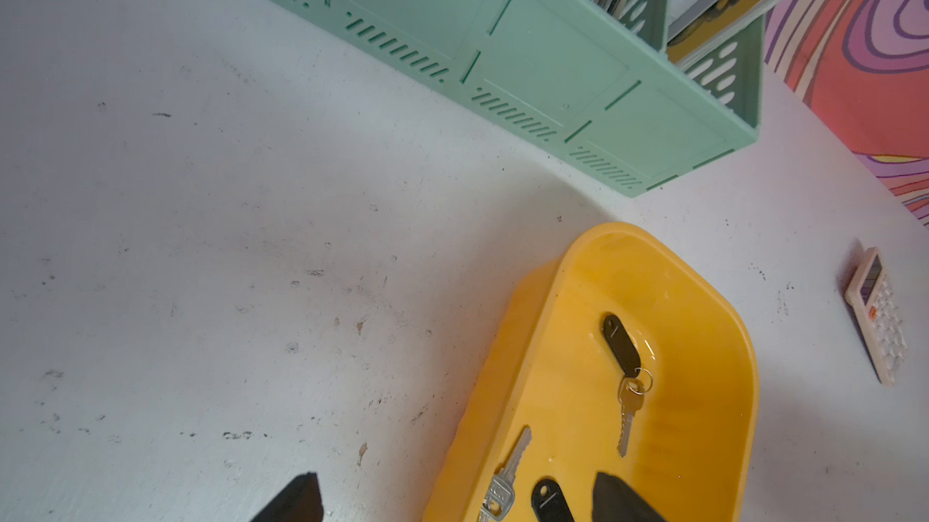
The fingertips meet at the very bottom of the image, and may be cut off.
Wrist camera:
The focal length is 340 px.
What would it take, sideways and vertically, for the arm to point at the black tag at (x=556, y=520)? You'd go 2.6 in right and 4.9 in down.
How far must the jaws travel forward to reach the level of the black tag at (x=556, y=520)? That'd be 2.9 in.
